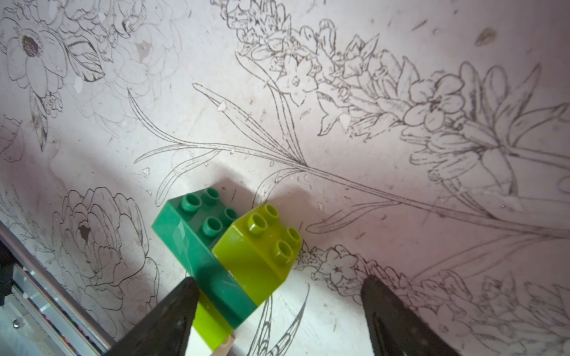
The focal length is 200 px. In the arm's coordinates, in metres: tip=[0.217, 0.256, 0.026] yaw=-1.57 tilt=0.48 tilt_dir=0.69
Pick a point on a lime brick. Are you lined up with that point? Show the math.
Lime brick: at (256, 249)
Going straight down, the gripper lands at: (292, 265)
Offset right in the picture ≈ -0.008 m
Offset up in the picture ≈ 0.022 m
Picture right, in the arm's axes = (cos(yaw), sin(yaw)) = (cos(-1.57), sin(-1.57)) = (0.001, -1.000)
Picture up, in the arm's axes = (-sin(yaw), cos(yaw)) = (1.000, 0.001)
Move = offset right × picture right + offset up × picture up = -0.008 × (0.001, -1.000) + 0.022 × (1.000, 0.001) = (0.022, 0.008) m
New position = tip + move = (0.217, 0.256) + (0.022, 0.008) = (0.239, 0.264) m
Distance to move = √(0.022² + 0.008²) = 0.023 m
Lined up (within 0.02 m)? 0.023 ≥ 0.02, so no
